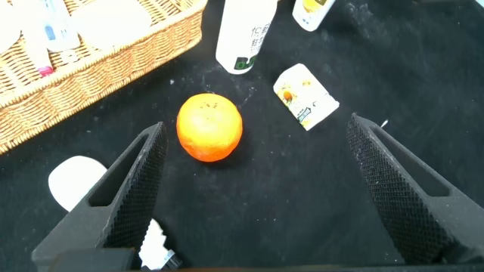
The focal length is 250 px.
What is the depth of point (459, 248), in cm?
6.3
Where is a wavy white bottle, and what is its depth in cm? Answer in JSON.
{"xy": [247, 16], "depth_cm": 26.7}
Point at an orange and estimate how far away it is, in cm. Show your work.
Position in the image: (209, 119)
Edges: (209, 94), (209, 161)
Apparent size = 161 - 94 = 67 px
Real size ≈ 7.1 cm
Depth = focal length × real size / apparent size = 250 × 7.1 / 67 = 26.5 cm
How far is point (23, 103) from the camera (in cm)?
22.4
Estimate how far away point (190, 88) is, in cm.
33.0
